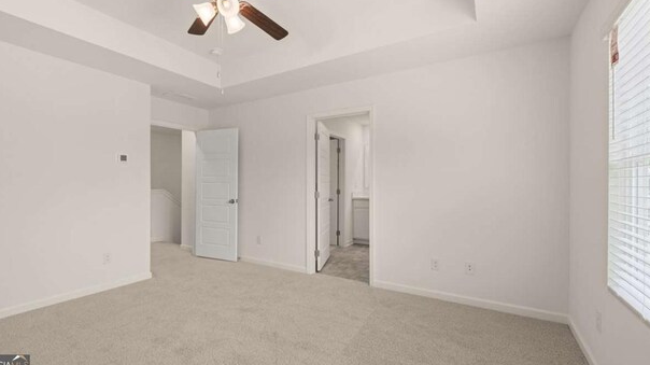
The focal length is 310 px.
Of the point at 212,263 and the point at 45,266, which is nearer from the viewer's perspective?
the point at 45,266

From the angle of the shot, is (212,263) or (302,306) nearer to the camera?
(302,306)

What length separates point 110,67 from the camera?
332cm

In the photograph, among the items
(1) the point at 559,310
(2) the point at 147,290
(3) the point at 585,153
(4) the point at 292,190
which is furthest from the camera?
(4) the point at 292,190

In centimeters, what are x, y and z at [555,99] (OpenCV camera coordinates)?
(199, -72, 275)

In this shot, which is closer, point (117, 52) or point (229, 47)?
point (117, 52)

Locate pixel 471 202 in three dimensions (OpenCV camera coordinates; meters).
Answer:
(1.44, 0.20, 3.12)

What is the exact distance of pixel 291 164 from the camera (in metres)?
4.34

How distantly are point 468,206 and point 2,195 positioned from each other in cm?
433

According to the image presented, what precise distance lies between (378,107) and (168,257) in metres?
3.94

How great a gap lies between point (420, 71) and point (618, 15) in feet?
6.01

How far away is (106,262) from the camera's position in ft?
11.5

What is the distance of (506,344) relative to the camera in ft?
7.83

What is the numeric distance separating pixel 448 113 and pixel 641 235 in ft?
6.44

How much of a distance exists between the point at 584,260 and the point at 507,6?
1909 millimetres

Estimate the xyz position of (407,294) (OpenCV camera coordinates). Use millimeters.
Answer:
(887, 1211, 3421)

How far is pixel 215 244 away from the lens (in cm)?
487

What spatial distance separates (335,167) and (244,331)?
12.7 ft

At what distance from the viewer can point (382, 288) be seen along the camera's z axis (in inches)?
142

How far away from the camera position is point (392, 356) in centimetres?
220

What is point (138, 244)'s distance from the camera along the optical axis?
12.5ft

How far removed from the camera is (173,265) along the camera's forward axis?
4481 millimetres

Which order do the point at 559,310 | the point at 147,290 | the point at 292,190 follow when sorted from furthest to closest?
the point at 292,190
the point at 147,290
the point at 559,310
